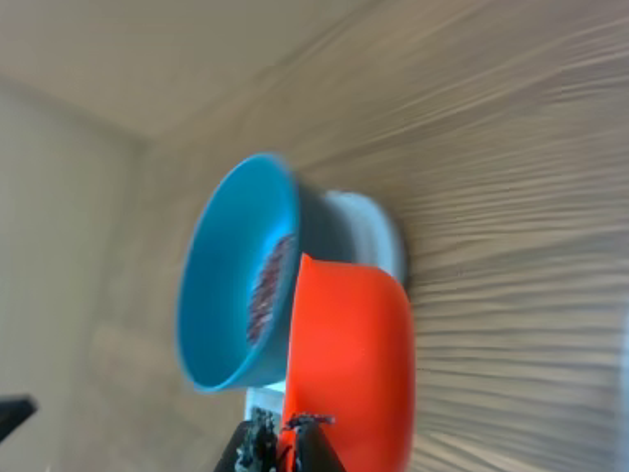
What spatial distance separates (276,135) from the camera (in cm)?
61.2

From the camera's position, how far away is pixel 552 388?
0.266 metres

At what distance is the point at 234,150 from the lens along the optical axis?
0.705 meters

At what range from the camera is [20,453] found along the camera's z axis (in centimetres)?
98.4

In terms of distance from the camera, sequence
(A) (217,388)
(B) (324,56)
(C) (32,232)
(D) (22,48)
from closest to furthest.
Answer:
(A) (217,388) → (B) (324,56) → (D) (22,48) → (C) (32,232)

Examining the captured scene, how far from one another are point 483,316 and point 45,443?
3.293 feet

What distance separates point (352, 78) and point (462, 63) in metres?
0.142

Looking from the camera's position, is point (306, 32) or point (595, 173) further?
point (306, 32)

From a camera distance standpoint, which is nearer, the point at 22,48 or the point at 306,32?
the point at 306,32

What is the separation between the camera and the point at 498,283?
1.016 feet

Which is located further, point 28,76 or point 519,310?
point 28,76

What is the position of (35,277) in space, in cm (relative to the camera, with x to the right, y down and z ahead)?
(-53.6, 7.9, 99.9)

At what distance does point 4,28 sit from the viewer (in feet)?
2.451

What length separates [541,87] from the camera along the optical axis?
32.9cm

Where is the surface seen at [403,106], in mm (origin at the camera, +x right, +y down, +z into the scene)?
(71, -104, 436)

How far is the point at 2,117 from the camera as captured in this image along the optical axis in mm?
948

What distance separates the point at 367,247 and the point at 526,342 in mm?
118

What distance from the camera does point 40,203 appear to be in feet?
3.268

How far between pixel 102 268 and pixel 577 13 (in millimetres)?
970

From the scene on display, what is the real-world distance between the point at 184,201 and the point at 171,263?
10.0cm

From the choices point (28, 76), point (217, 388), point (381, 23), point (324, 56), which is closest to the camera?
point (217, 388)

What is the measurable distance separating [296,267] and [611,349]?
15.9 cm

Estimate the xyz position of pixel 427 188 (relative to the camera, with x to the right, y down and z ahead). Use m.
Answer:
(0.080, -0.034, 0.383)
